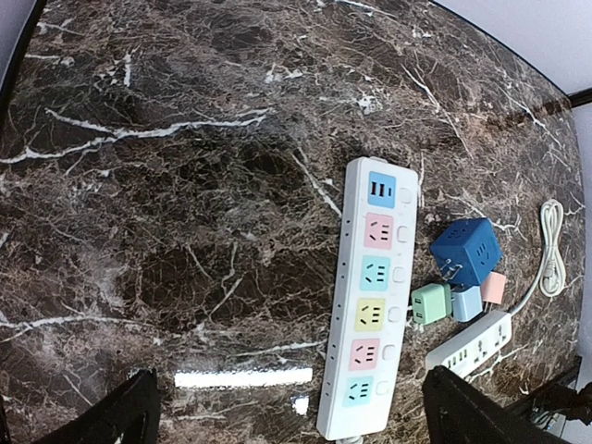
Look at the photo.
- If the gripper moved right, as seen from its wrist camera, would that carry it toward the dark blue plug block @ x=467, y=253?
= yes
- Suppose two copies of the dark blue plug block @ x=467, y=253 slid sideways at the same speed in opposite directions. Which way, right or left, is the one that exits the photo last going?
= left
